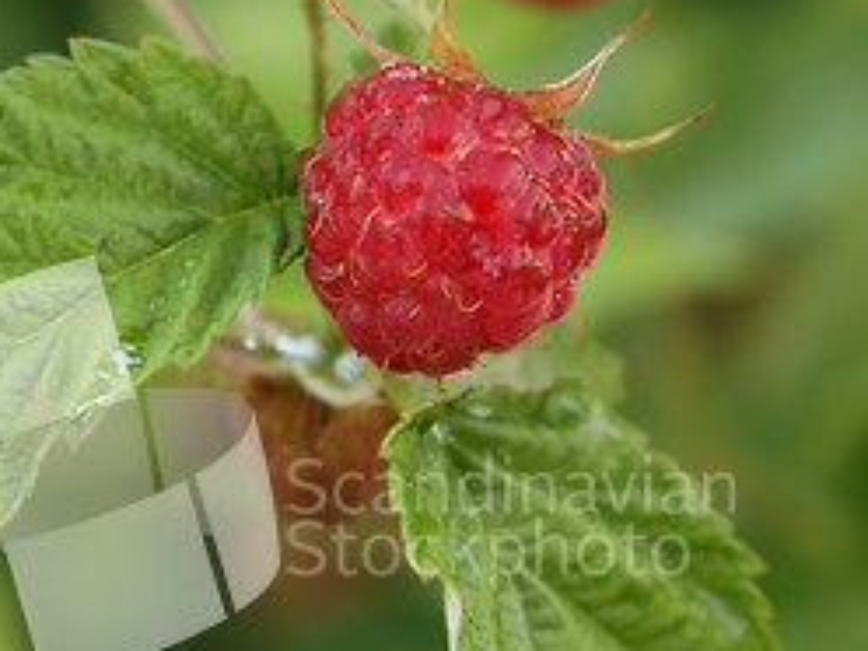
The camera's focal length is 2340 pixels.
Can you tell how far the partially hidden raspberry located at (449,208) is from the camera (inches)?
4.3 inches
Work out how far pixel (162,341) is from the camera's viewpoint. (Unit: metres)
0.109 metres
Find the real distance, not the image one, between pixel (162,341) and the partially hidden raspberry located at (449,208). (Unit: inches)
0.6 inches
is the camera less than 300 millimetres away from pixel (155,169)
Yes
